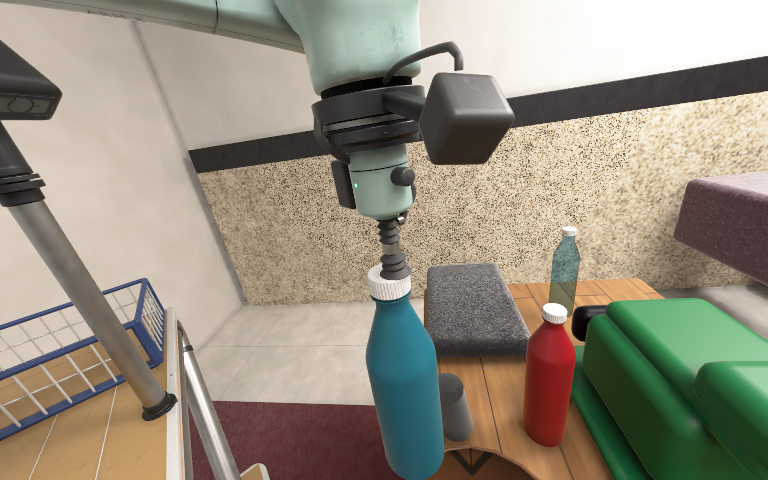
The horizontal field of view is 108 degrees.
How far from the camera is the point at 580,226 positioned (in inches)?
76.11

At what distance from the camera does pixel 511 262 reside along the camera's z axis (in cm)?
210.9

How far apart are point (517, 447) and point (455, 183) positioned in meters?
1.62

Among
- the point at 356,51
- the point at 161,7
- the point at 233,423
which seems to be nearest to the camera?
the point at 356,51

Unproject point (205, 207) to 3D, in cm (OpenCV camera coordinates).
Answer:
(-150.9, -27.5, 235.7)

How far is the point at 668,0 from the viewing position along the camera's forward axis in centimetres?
148.0

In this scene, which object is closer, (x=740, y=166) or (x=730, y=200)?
(x=730, y=200)

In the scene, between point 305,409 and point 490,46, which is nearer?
point 305,409

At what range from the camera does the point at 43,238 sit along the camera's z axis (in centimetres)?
36.8

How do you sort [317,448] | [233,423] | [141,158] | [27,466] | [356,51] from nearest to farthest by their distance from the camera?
[356,51] → [27,466] → [317,448] → [233,423] → [141,158]

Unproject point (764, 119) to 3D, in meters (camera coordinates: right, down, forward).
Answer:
(2.130, -0.675, 1.561)

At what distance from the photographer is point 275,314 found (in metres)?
2.46

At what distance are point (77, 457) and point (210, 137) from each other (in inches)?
86.18

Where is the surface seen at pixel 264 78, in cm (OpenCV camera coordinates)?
(-81.7, -110.4, 190.6)

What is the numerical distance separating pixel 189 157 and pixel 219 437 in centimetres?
216.9

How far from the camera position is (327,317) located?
2.31 metres

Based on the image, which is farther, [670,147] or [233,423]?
[670,147]

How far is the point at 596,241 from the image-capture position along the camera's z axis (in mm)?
1959

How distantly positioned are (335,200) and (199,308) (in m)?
1.39

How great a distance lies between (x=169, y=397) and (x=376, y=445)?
1115 millimetres

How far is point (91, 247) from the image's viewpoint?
155.7 cm

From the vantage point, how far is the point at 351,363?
182.0 centimetres

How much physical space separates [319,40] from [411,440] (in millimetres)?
304
